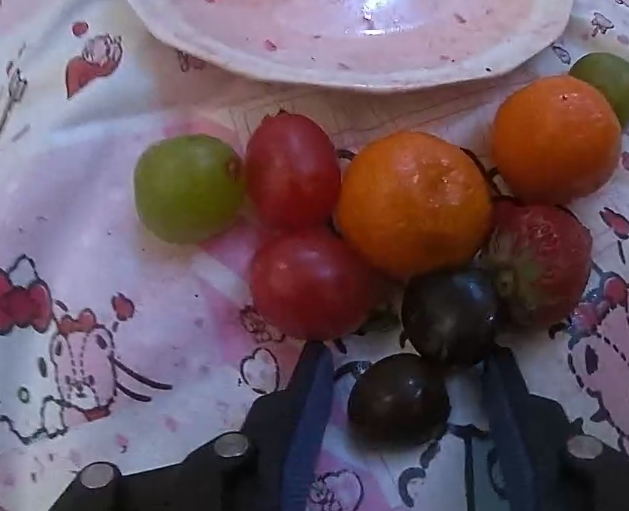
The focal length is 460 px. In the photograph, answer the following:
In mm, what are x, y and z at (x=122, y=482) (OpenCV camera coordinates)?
(-39, 43, 76)

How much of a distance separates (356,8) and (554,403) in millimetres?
164

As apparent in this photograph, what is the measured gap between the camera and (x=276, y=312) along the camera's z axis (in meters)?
0.117

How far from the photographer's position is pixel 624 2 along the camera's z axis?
0.177 metres

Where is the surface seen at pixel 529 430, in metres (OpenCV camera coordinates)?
(0.040, 0.034, 0.077)

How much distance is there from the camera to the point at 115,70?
0.143 meters

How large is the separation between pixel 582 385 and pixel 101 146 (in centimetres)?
16.4

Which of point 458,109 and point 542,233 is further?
point 458,109

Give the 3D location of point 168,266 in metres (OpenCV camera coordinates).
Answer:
(-0.043, 0.003, 0.131)

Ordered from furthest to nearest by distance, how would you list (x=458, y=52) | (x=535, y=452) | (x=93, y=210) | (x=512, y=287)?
(x=458, y=52), (x=93, y=210), (x=512, y=287), (x=535, y=452)

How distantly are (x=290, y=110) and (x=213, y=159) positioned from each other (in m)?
0.041

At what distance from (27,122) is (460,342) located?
165 millimetres

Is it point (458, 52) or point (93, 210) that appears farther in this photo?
point (458, 52)

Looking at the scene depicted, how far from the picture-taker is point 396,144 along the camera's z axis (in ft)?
0.388

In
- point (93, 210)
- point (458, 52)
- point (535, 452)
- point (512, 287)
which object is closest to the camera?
point (535, 452)

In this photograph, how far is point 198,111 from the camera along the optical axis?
150 mm

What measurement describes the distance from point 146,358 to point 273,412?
0.156 ft

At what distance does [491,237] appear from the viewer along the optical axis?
0.380 ft

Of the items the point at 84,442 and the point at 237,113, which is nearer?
the point at 84,442

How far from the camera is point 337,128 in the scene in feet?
0.481

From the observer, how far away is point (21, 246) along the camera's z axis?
0.401 feet

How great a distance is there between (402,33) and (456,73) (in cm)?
4.8

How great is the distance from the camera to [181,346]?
0.125 m
